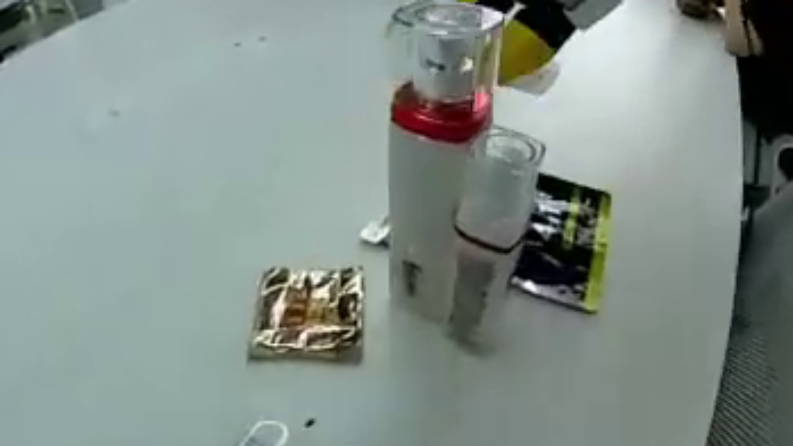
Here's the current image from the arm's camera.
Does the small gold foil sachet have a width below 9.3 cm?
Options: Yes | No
Yes
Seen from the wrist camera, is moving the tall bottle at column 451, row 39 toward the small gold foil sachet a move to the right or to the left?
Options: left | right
left
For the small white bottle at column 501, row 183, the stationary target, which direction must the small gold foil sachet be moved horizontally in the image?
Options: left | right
right
